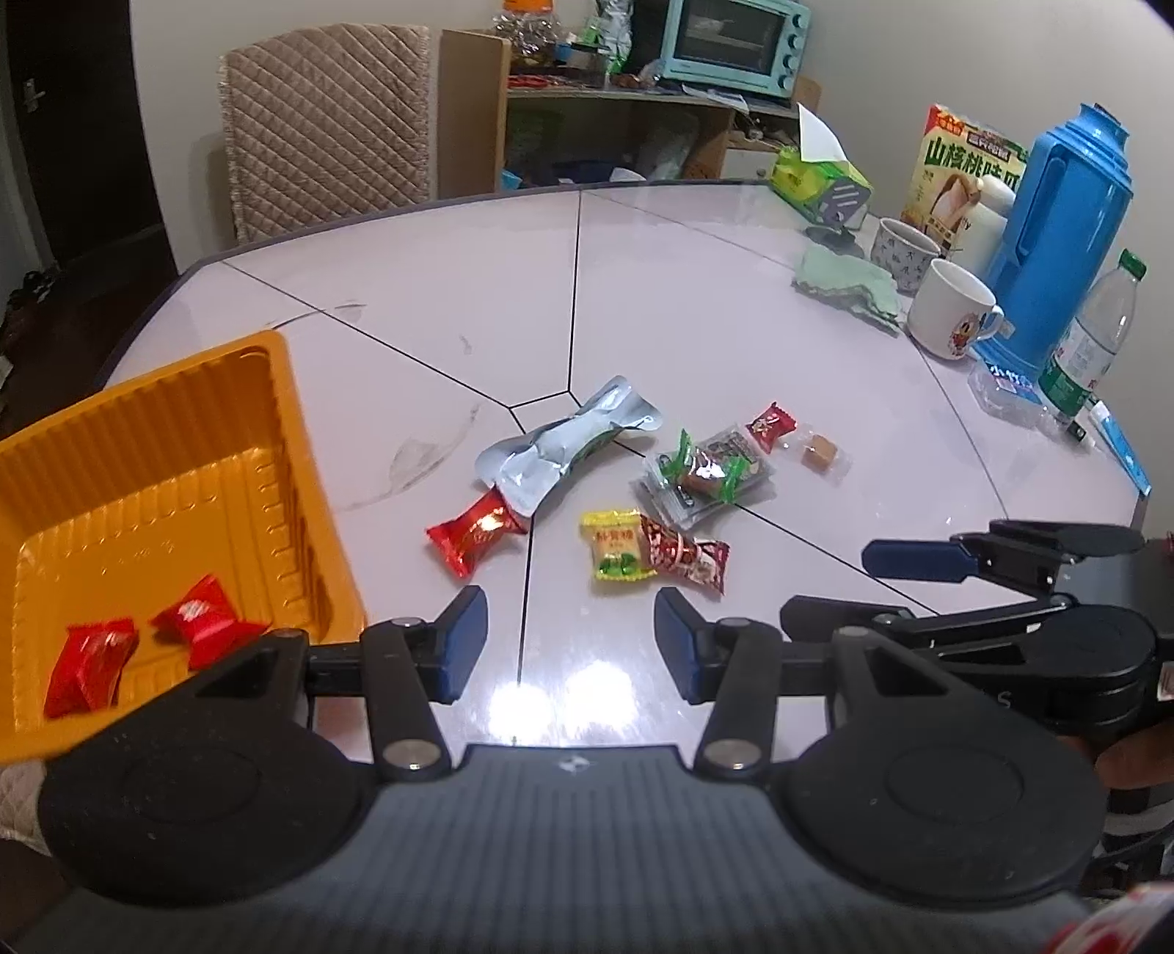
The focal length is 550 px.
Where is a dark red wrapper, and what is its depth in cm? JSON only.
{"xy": [685, 556], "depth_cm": 27.9}
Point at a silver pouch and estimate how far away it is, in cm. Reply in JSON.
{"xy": [563, 448], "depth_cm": 30.9}
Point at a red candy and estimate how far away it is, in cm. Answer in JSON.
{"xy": [477, 539], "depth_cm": 27.1}
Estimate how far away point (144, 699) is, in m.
0.195
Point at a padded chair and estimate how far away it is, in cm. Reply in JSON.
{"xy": [326, 125], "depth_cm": 86.6}
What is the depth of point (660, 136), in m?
1.271
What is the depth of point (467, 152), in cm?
106.4
